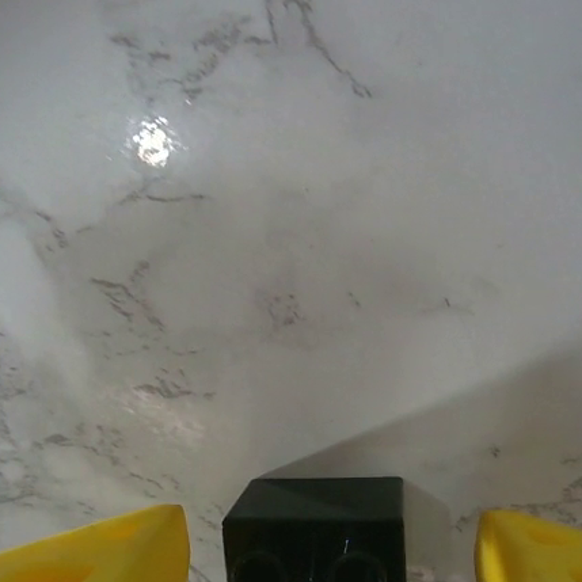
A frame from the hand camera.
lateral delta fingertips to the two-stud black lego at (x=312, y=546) Left 3 millimeters
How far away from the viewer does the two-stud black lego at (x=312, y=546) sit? About 87 millimeters
